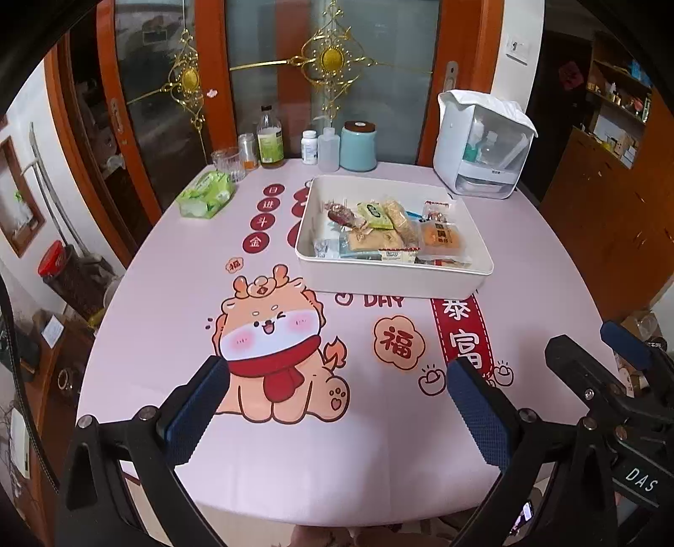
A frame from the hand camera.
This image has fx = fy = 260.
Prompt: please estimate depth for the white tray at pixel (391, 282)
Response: It's about 0.384m away.

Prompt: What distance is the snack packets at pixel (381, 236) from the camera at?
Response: I'd say 0.429m.

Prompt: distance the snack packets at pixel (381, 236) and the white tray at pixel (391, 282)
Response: About 0.091m.

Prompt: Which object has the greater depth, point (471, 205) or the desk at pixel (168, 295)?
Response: Point (471, 205) is deeper.

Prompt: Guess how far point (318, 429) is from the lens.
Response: It's about 0.288m away.

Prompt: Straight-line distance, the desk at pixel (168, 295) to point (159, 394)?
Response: Somewhere around 0.188m.

